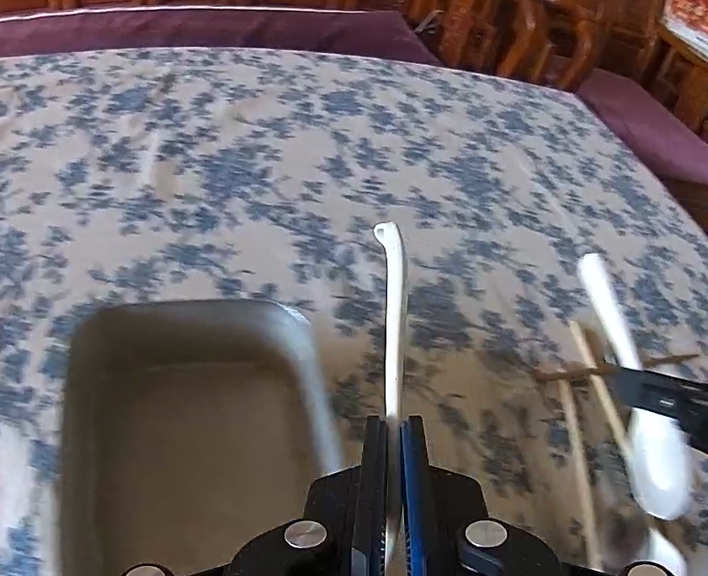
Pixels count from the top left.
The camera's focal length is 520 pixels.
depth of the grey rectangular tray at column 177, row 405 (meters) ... 0.27
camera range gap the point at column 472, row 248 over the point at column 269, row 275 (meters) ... 0.07
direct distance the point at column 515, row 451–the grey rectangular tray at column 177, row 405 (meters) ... 0.20
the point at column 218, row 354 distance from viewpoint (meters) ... 0.28
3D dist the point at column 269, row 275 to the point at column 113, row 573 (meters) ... 0.22
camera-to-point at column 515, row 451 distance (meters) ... 0.29
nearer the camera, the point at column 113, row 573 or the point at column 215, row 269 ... point at column 113, row 573
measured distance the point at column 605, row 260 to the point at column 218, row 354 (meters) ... 0.36
